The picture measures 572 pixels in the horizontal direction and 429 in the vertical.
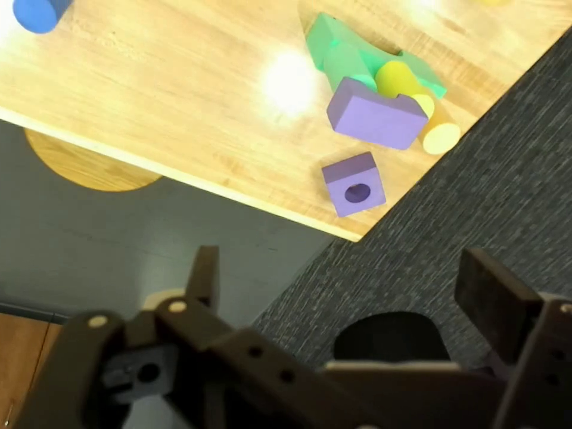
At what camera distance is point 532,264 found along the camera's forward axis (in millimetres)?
2767

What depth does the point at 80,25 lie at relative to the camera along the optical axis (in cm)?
46.9

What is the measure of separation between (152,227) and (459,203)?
1.540m

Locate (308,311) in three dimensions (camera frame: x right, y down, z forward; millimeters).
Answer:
(141, 615, 2770)

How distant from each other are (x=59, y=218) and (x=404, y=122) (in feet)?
6.321

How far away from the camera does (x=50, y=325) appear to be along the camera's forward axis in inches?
93.34

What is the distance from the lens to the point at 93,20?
0.468 meters

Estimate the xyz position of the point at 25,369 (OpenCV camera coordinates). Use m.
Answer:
(-1.331, 0.795, 2.160)

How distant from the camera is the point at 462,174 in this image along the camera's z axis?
2.139 meters

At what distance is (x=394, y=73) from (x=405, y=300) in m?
2.577

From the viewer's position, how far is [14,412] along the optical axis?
2024mm

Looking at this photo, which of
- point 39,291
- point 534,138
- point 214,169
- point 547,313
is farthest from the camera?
point 39,291

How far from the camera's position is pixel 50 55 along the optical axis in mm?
485

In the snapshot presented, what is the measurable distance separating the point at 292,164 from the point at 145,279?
1896 mm

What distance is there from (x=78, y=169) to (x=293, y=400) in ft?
3.335

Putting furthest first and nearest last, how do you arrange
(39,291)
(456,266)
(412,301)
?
1. (412,301)
2. (456,266)
3. (39,291)

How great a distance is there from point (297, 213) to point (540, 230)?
2.299 m

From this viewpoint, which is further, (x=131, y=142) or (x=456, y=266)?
(x=456, y=266)

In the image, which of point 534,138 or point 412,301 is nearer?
point 534,138

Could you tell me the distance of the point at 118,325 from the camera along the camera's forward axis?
0.103 meters

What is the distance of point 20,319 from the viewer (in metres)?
2.299

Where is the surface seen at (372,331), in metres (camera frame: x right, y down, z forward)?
(0.557, 0.758, 2.870)

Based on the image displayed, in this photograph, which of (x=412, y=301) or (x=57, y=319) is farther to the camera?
(x=412, y=301)
